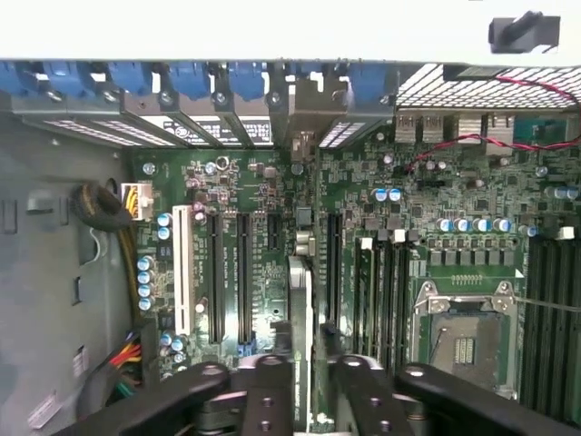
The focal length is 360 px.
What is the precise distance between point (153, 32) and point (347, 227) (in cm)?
18.0

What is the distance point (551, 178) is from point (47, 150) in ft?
1.006

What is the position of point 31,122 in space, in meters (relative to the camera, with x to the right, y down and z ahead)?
(-0.106, -0.041, 0.144)

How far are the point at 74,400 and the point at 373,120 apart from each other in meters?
0.202

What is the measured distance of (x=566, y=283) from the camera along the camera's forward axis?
252 mm

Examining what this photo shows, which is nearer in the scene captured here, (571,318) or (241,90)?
(241,90)

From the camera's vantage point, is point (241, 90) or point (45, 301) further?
point (45, 301)

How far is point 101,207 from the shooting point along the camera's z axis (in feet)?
0.612

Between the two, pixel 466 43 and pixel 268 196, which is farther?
pixel 268 196

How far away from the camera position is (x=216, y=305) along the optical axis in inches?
9.72

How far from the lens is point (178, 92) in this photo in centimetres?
12.4

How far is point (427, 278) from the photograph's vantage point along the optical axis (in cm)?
25.1

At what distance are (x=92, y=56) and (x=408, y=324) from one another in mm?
240

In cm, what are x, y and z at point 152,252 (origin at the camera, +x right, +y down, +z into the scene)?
(-9.4, 2.1, 24.3)

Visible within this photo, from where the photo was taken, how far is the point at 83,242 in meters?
0.194

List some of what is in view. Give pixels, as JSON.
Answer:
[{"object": "narrow strip", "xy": [300, 299]}]

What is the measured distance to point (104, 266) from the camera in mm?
216

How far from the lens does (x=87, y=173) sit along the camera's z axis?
0.197 m
